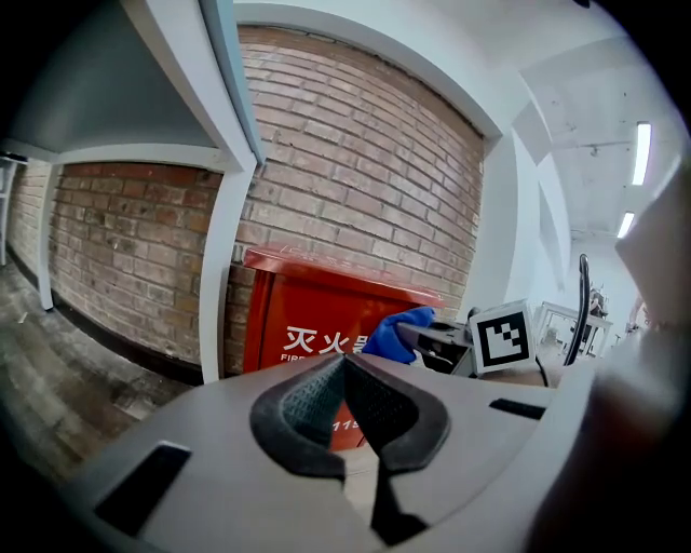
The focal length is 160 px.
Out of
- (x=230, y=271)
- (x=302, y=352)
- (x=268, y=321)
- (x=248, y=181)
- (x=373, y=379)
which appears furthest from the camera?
(x=230, y=271)

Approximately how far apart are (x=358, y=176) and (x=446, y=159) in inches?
17.63

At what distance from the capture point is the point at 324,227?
1.466 feet

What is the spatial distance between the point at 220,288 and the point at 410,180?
0.664m

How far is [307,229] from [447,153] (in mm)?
691

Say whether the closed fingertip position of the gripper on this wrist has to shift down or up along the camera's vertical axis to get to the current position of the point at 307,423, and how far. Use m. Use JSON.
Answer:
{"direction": "down", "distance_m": 0.025}

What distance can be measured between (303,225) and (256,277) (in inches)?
10.24

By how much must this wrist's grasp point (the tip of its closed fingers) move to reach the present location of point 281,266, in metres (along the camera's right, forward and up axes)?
(-0.092, 0.096, 0.065)

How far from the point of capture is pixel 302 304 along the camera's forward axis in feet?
0.759

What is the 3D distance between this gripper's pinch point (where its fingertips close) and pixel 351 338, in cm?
16.3

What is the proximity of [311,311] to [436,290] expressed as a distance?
58.2 cm

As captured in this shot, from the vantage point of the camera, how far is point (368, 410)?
79 mm

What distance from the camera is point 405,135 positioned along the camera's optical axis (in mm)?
473

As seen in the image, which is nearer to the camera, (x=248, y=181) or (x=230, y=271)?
(x=248, y=181)

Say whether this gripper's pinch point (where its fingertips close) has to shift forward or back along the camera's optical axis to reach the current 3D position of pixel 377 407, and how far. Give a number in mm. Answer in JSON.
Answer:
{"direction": "back", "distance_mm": 37}

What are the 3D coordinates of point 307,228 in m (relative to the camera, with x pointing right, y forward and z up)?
(-0.105, 0.433, 0.129)

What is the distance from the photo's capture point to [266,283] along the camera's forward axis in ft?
0.698

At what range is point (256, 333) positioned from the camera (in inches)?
8.68

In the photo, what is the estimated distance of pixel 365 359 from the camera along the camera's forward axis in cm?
9.7

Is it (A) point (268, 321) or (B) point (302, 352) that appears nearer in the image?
(A) point (268, 321)

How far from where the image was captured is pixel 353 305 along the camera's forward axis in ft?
0.829

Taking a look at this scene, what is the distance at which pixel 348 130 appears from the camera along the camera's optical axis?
0.413 metres

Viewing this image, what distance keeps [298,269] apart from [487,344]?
242 mm

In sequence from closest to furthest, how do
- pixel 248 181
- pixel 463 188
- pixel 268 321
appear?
1. pixel 268 321
2. pixel 248 181
3. pixel 463 188

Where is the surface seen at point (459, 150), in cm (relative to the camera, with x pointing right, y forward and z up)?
(53.8, 56.4, 59.0)

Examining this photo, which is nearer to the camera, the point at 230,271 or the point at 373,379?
the point at 373,379

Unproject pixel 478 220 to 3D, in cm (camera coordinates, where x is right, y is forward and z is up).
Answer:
(66.8, 66.1, 27.3)
